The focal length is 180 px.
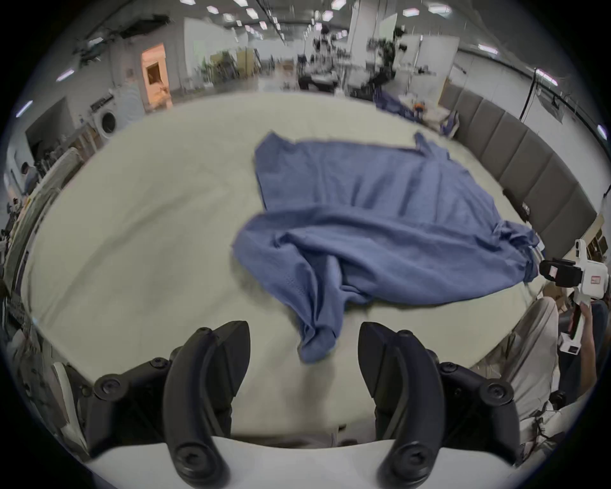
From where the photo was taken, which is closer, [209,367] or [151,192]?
[209,367]

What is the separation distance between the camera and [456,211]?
26.1 cm

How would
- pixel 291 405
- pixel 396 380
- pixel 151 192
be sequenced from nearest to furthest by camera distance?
pixel 396 380, pixel 291 405, pixel 151 192

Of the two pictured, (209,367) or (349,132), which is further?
(349,132)

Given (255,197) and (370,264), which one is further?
(255,197)

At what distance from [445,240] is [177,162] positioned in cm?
45.6

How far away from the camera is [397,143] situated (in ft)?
1.30

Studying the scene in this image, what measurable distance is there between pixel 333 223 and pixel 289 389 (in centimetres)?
15.4

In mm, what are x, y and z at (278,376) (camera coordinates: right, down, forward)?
(-21, 101, 115)

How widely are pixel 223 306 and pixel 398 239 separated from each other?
0.19 metres

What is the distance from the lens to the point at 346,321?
14.5cm

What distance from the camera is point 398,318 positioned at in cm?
14.9

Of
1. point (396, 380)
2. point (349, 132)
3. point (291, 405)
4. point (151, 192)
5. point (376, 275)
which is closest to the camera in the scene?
point (396, 380)

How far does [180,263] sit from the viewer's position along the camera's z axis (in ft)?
0.52

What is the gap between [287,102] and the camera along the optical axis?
534 mm

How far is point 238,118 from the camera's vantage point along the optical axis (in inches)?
15.79

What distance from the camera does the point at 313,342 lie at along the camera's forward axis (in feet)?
0.43

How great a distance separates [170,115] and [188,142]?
0.51 m

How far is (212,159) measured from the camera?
267 mm

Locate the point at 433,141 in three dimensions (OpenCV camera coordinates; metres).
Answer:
(0.510, -0.416, 0.522)

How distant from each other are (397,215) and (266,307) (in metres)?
0.20

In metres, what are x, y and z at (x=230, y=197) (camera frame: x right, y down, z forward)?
(-0.096, -0.062, 0.214)

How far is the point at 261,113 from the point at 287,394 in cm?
61.2
